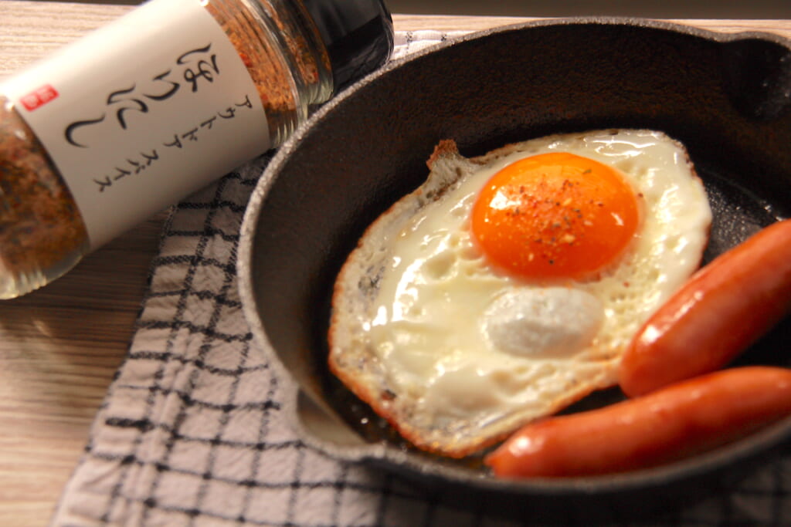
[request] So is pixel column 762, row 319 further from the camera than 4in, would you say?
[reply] yep
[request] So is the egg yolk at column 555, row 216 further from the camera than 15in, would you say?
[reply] nope
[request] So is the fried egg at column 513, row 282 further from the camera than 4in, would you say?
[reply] yep
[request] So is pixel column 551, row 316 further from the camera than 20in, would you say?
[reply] nope
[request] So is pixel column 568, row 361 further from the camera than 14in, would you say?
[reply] nope
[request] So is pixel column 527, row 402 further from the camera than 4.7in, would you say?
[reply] yep
